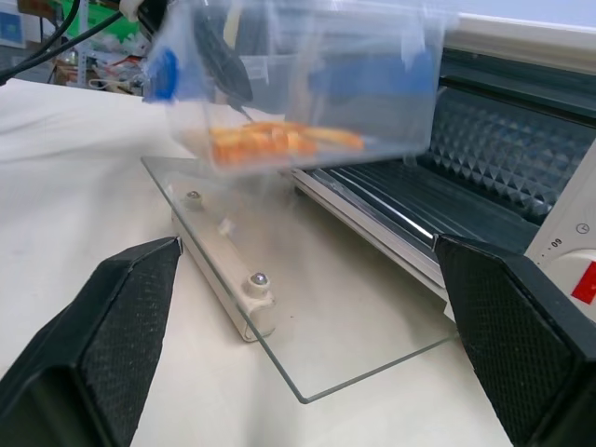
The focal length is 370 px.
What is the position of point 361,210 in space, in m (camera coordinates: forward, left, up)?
(0.314, -0.058, 0.010)

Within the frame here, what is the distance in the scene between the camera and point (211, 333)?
20.1 centimetres

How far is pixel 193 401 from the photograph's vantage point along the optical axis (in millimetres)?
164

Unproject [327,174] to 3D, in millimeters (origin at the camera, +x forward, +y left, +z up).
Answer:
(375, -34, 49)

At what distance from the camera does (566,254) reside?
19.1 cm

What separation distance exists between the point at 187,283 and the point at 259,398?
0.295 feet

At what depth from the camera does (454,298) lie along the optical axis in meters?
0.09

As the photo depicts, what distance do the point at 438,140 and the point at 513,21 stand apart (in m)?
0.24

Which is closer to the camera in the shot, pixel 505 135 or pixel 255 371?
pixel 255 371

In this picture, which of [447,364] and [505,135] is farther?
[505,135]

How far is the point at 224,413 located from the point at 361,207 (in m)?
0.21

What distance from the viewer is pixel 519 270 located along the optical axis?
2.77 inches

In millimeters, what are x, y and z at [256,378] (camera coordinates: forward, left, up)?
(182, 18, -77)

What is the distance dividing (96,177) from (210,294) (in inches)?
7.58

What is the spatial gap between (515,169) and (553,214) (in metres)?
0.21

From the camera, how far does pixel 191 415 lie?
158mm

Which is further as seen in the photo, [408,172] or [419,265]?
[408,172]

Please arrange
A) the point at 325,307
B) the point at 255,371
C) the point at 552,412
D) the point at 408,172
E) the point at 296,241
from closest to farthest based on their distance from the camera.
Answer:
the point at 552,412 → the point at 255,371 → the point at 325,307 → the point at 296,241 → the point at 408,172

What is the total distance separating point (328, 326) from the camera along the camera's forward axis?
227mm

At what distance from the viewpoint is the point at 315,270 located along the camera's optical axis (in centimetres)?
27.9

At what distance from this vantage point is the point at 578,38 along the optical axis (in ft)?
0.61

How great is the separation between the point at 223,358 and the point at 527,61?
0.792ft

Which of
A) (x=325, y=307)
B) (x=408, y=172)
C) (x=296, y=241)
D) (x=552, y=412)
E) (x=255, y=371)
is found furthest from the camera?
(x=408, y=172)
